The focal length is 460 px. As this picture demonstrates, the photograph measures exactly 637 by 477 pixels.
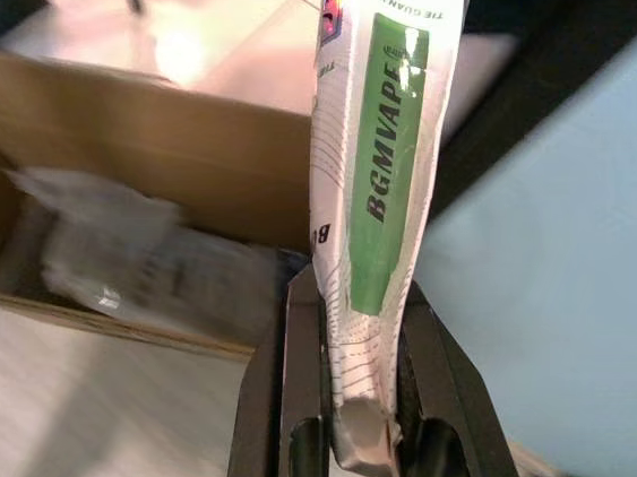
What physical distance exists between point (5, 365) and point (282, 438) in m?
0.765

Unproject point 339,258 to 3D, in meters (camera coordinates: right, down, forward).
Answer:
(0.003, 0.003, 0.072)

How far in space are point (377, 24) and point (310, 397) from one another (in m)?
0.056

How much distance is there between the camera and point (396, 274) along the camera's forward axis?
0.234 feet

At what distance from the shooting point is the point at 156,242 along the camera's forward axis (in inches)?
23.92

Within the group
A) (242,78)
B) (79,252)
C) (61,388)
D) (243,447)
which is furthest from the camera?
(242,78)

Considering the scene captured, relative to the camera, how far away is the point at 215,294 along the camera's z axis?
2.109 feet

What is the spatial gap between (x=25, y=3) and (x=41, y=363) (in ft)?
2.135

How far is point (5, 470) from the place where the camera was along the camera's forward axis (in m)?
0.623

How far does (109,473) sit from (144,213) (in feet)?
1.275

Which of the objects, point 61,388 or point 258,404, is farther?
point 61,388

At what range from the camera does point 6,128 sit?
0.461 meters

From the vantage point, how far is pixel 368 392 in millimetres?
74

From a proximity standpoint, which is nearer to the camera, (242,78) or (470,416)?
(470,416)

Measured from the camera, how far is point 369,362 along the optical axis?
7.4 cm

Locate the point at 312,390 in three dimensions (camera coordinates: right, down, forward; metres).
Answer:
(-0.001, 0.022, 0.068)

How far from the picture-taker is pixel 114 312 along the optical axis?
538 millimetres

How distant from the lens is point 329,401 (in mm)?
71

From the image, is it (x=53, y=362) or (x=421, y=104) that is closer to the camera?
(x=421, y=104)

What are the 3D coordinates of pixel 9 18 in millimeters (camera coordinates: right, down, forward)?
(-568, -405, 821)

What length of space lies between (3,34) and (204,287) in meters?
0.648

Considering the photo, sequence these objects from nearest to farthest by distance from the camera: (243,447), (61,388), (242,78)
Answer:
(243,447) → (61,388) → (242,78)

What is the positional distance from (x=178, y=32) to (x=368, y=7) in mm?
979
